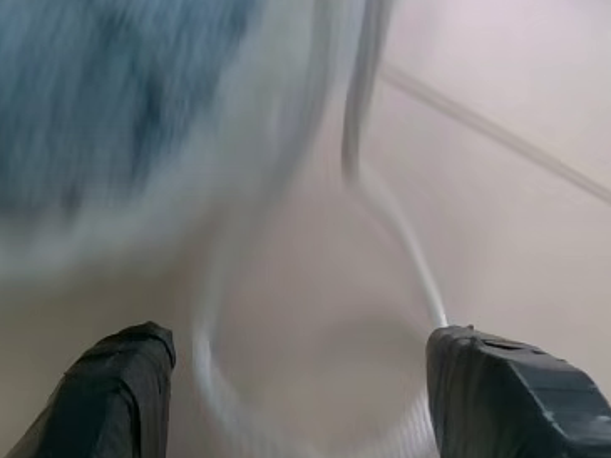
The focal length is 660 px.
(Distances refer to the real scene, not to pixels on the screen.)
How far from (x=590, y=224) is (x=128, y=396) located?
5.57 inches

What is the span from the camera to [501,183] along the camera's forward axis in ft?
0.592

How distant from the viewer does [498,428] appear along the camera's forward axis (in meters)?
0.075

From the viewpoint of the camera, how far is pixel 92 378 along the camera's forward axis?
7.2cm

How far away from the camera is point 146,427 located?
7.6 centimetres

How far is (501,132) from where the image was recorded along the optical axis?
0.193 metres

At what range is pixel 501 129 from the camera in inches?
7.64

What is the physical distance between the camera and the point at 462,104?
196 mm

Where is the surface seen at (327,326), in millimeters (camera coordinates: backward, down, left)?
(-130, 19, -4)

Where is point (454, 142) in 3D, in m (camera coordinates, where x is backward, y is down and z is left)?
(-0.185, -0.023, -0.039)

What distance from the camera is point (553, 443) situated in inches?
2.57

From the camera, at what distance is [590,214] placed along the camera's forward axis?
0.589 ft

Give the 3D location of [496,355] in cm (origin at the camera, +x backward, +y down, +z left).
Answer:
(-8.1, 1.5, -2.3)
